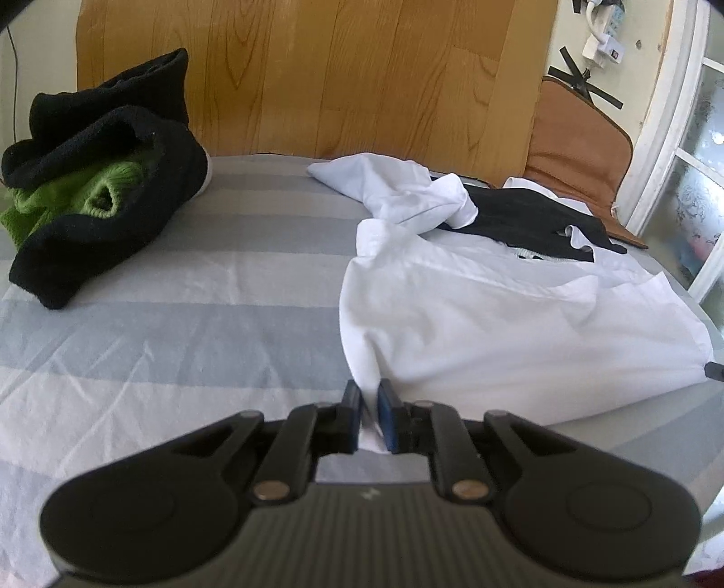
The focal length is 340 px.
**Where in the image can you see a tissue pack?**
I don't see a tissue pack.

**What depth would a depth sensor at the camera report for the grey-striped bed at [181, 316] (metres)? Round it.**
Roughly 0.19 meters.

